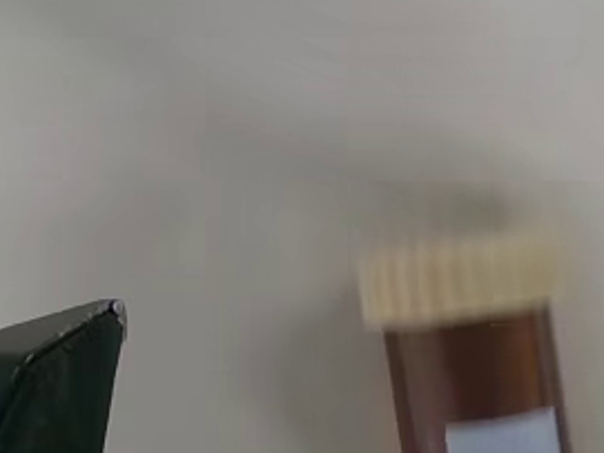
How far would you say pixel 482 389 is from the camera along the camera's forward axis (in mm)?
131

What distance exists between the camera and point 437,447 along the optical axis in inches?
5.26

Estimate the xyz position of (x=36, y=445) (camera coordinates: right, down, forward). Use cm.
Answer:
(-2.3, 1.9, 7.6)

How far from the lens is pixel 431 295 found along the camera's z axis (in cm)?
13.1

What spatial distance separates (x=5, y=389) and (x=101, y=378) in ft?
0.074

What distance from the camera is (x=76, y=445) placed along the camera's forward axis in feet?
0.284

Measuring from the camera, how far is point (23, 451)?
7.3 centimetres

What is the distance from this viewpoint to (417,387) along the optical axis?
0.445 ft

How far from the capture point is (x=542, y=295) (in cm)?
13.2

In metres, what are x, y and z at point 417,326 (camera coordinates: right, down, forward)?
(0.018, 0.015, 0.133)

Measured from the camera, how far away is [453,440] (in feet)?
0.433

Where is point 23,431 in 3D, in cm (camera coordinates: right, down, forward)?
(-2.3, 1.7, 7.3)

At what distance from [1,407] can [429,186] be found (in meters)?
0.094

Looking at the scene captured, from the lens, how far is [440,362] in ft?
0.435
